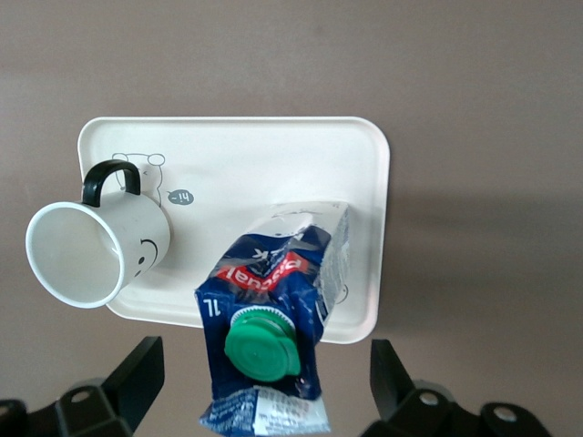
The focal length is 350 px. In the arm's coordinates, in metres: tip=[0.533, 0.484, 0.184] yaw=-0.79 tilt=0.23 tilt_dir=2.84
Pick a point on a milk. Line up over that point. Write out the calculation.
Milk: pixel (273, 310)
Going straight down, the gripper lands at: (270, 348)
Offset right in the image ≈ 0.005 m
Offset up in the image ≈ 0.023 m
Image right, in the arm's axes = (cos(yaw), sin(yaw)) = (cos(-0.79), sin(-0.79)) = (0.704, -0.710)
Image up, in the arm's axes = (-sin(yaw), cos(yaw)) = (0.710, 0.704)
Move = offset right · image right + offset up · image up = 0.005 · (0.704, -0.710) + 0.023 · (0.710, 0.704) = (0.020, 0.013) m
New position = tip + move = (0.533, 0.484) + (0.020, 0.013) = (0.553, 0.497) m
Distance to move = √(0.020² + 0.013²) = 0.024 m
Already lined up (within 0.02 m)? 0.024 ≥ 0.02, so no
